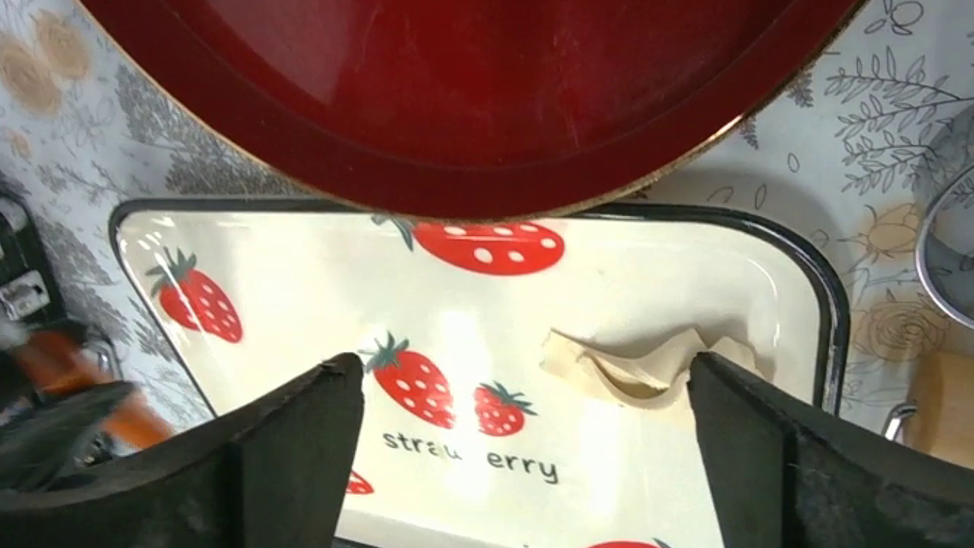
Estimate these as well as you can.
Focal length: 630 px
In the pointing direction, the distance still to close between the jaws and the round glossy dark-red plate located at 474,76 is 10.9 cm.
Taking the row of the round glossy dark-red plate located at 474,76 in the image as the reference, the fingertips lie below it.
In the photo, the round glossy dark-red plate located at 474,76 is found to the left of the gripper.
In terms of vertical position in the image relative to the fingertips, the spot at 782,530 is further down.
